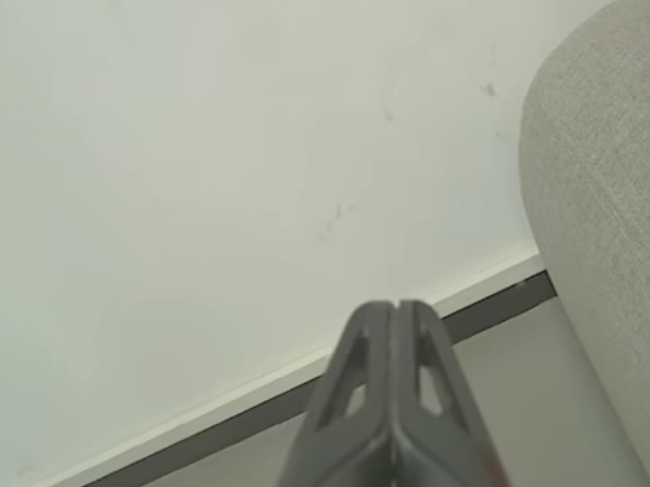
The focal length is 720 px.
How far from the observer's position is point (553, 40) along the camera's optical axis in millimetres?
615

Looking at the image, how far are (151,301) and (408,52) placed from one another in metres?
0.362

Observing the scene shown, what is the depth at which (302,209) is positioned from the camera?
2.318ft

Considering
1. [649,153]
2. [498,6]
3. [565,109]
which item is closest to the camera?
[649,153]

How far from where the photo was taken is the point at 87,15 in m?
0.617

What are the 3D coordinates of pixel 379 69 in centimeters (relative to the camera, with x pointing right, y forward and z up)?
(4.7, 63.3, 14.9)

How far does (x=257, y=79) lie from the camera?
0.641 metres

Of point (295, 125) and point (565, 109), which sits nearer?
point (565, 109)

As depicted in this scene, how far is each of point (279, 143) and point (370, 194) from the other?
3.85 inches

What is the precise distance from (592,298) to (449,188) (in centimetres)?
33.0

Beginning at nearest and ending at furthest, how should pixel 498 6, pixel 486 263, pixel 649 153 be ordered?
pixel 649 153
pixel 498 6
pixel 486 263

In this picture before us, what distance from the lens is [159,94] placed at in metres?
0.649

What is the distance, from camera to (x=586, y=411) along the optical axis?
2.111ft

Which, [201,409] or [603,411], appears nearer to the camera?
[603,411]

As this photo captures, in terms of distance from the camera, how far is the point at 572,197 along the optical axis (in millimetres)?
390

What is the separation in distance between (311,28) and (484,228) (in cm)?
25.3

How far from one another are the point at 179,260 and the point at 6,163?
0.172 m

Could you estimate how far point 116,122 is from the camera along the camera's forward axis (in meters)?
0.663

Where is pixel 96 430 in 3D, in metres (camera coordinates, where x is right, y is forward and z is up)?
(-0.266, 0.864, -0.219)

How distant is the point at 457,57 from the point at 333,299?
27.8 cm

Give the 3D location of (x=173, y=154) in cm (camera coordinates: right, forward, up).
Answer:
(-13.4, 67.9, 7.9)

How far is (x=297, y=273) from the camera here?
29.35 inches

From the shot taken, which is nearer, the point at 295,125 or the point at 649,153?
the point at 649,153
